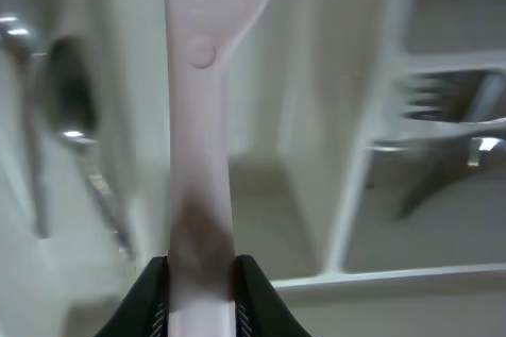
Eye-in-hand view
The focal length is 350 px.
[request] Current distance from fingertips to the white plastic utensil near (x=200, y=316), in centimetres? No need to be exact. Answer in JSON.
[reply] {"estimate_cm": 1}
